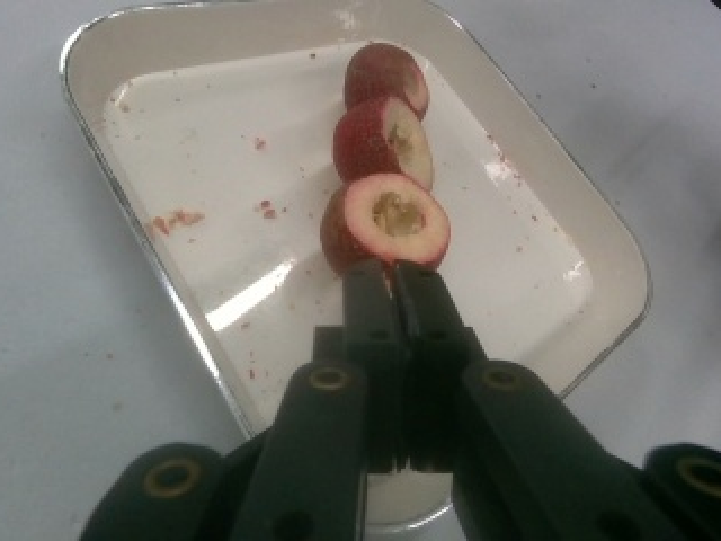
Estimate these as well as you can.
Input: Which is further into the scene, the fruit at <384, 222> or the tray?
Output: tray
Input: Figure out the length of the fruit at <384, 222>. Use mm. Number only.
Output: 29
